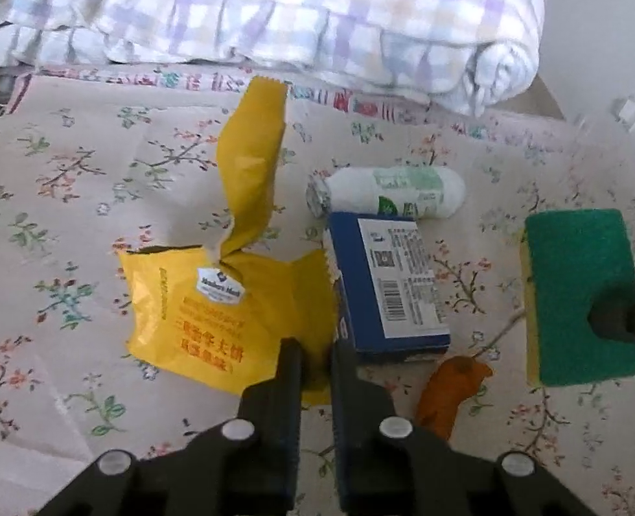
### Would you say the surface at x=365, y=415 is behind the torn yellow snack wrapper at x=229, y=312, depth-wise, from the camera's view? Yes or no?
no

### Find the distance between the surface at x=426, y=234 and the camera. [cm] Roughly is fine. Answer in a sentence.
The surface at x=426, y=234 sits about 28cm away.

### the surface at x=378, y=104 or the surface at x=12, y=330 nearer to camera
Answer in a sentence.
The surface at x=12, y=330 is nearer the lens.

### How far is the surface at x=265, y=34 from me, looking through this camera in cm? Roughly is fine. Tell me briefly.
Roughly 29cm from the viewpoint.

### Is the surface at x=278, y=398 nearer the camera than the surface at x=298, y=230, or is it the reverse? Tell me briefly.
The surface at x=278, y=398, I think.

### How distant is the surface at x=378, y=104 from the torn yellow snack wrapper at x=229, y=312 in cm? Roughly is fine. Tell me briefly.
~30cm

